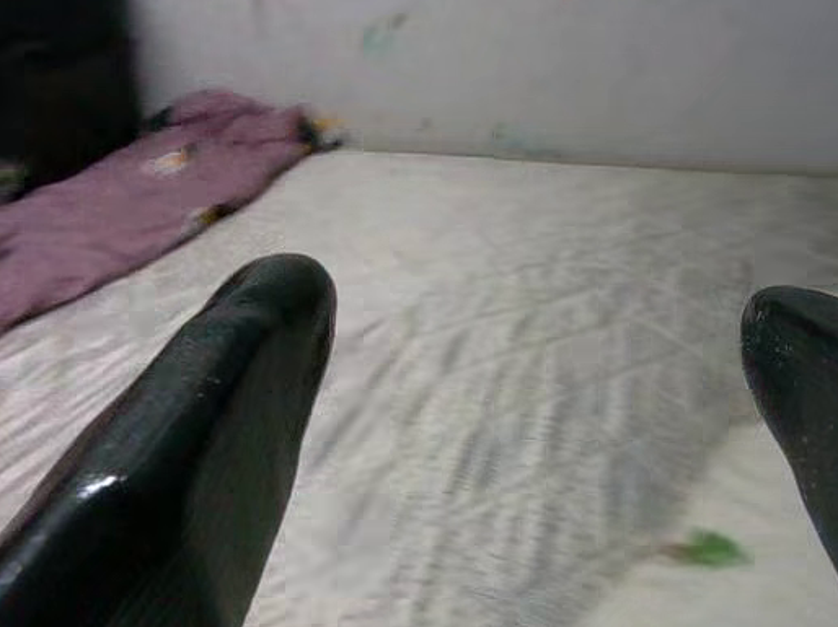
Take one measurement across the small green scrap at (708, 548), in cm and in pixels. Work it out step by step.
Physical size: about 4.4 cm
Endpoints: (674, 544), (747, 553)
Size in pixels = sqrt((747 - 674)^2 + (553 - 544)^2) = 74 px
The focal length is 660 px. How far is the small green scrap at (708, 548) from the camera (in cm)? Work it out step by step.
Depth = focal length * physical size / size in pixels = 660 * 4.4 / 74 = 39.2 cm
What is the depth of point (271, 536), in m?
0.08
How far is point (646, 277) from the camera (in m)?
0.99
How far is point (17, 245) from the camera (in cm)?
109.6
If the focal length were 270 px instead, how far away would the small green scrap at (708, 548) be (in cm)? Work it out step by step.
Depth = focal length * physical size / size in pixels = 270 * 4.4 / 74 = 16.1 cm
